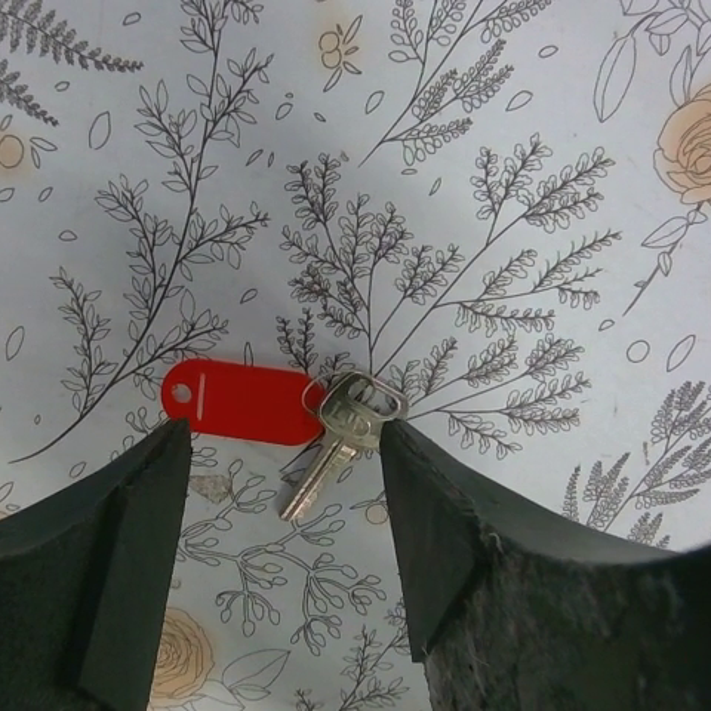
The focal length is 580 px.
Question: If this photo were mirrored by mistake, on which side of the grey-headed key @ (351,422) would the red key @ (236,400) appear, left or right? Answer in JSON.
Answer: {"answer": "right"}

Question: After the red key @ (236,400) and the grey-headed key @ (351,422) trade places, the red key @ (236,400) ends up on which side of where it started in the image, right or left? Answer in JSON.
Answer: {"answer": "right"}

